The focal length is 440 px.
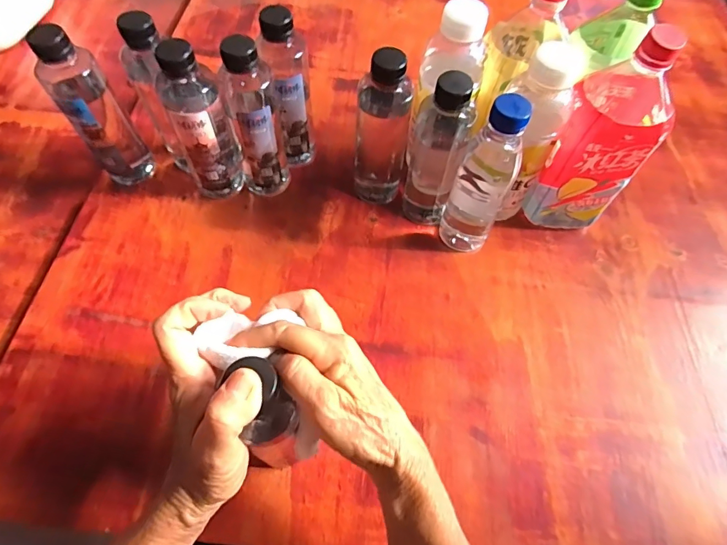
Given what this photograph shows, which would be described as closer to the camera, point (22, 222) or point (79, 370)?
point (79, 370)

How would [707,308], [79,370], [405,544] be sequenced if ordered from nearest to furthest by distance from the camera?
[405,544]
[79,370]
[707,308]

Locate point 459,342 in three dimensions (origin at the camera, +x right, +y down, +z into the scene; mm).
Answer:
(97, 71, 445)

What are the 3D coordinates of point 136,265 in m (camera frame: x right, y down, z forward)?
(-0.245, -0.008, 0.478)

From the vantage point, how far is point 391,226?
0.51 metres

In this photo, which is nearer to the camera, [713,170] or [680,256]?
[680,256]

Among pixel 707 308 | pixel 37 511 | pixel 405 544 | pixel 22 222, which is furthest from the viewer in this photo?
pixel 22 222

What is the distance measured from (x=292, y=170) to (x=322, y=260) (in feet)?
0.45

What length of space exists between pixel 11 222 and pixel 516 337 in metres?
0.59

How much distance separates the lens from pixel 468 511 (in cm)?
37.7

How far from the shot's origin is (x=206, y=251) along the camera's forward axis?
1.602 ft

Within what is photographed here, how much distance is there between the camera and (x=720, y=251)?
0.51 meters

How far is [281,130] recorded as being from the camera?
49.0 centimetres

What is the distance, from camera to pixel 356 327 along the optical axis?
45.2cm

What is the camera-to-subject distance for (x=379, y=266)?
486 millimetres

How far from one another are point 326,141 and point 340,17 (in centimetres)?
26.7

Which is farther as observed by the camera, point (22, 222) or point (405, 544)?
point (22, 222)

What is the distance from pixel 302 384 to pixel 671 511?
35.7 cm

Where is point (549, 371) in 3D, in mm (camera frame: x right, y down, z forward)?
(184, 98, 433)

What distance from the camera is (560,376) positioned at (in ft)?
1.42

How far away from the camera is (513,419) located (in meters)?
0.41

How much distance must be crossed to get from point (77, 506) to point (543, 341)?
0.45 m

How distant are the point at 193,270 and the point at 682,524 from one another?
20.29 inches
